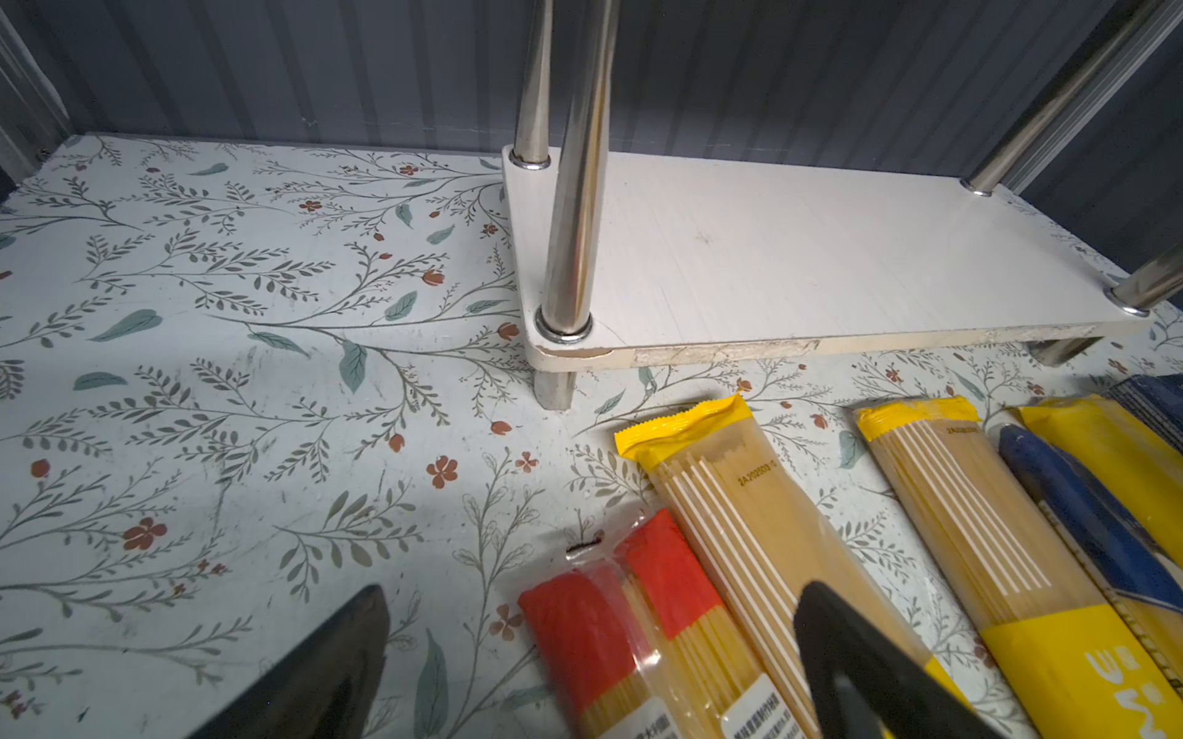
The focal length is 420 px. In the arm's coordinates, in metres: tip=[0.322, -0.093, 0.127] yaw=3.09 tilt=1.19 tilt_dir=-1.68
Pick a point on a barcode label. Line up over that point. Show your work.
Barcode label: pixel (758, 717)
Spot straight below the gripper: (554, 675)
Offset right in the image ≈ 0.080 m
Offset up in the image ≈ -0.013 m
Image right, in the arm's axes = (cos(yaw), sin(yaw)) = (cos(3.09), sin(3.09)) = (-0.999, 0.052)
Image up, in the arm's axes = (-sin(yaw), cos(yaw)) = (-0.052, -0.999)
Move = offset right × image right + offset up × image up = 0.080 × (-0.999, 0.052) + (-0.013) × (-0.052, -0.999) = (-0.079, 0.017) m
New position = tip + move = (0.322, -0.093) + (-0.079, 0.017) = (0.243, -0.076) m
Length of the move = √((-0.079)² + 0.017²) = 0.081 m
Lined up before the move (within 0.02 m)? 0.081 ≥ 0.02, so no
